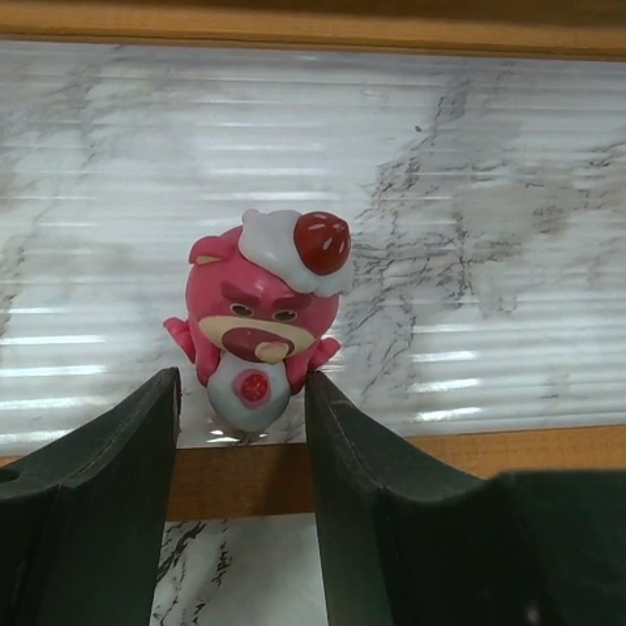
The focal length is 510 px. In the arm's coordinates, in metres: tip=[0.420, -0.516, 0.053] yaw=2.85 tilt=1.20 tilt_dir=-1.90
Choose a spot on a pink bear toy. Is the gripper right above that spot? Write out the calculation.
Pink bear toy: at (269, 279)
Going straight down, the gripper lands at: (241, 383)
Gap right in the picture ≈ 0.003 m
Gap up in the picture ≈ 0.012 m
Picture right, in the arm's axes = (cos(yaw), sin(yaw)) = (cos(2.85), sin(2.85)) = (-0.958, 0.287)
Picture up, in the arm's axes = (-sin(yaw), cos(yaw)) = (-0.287, -0.958)
Move = gap right · picture right + gap up · picture up = 0.003 · (-0.958, 0.287) + 0.012 · (-0.287, -0.958) = (-0.006, -0.011) m
New position = tip + move = (0.420, -0.516) + (-0.006, -0.011) = (0.414, -0.527) m
Length of the move = √((-0.006)² + (-0.011)²) = 0.013 m
Lined up (within 0.02 m)? 0.013 < 0.02, so yes
